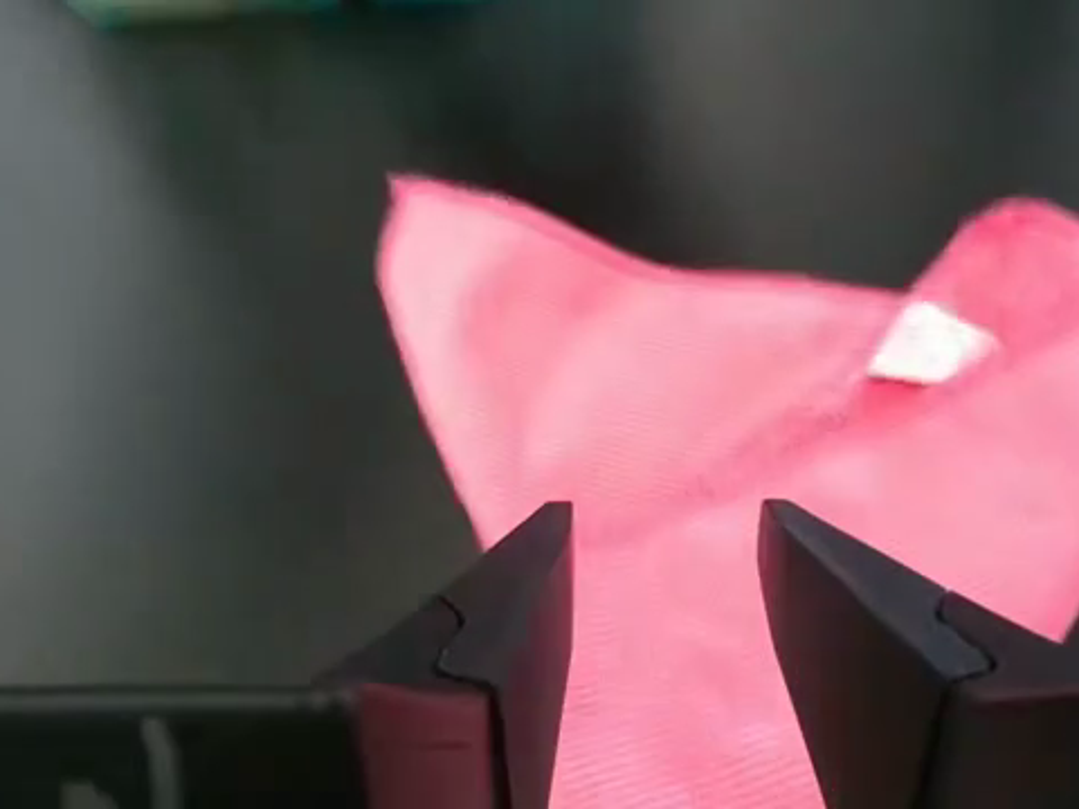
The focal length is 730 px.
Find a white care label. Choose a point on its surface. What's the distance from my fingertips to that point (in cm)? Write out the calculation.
Where the fingertips would meet: at (671, 539), depth ≈ 11.0 cm
White care label: at (936, 344), depth ≈ 19.2 cm
Ahead = object depth - fingertip depth = 19.2 - 11.0 = 8.2 cm
Right of the fingertips ≈ 7.8 cm
Down from the fingertips ≈ -3.7 cm
Straight-line distance = √(ahead² + right² + down²) = √(8.2² + 7.8² + (-3.7)²) = 11.9 cm
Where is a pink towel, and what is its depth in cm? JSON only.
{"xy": [954, 412], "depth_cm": 18.2}
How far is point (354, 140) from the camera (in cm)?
28.2
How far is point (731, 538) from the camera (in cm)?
18.0
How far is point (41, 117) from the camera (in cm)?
33.3
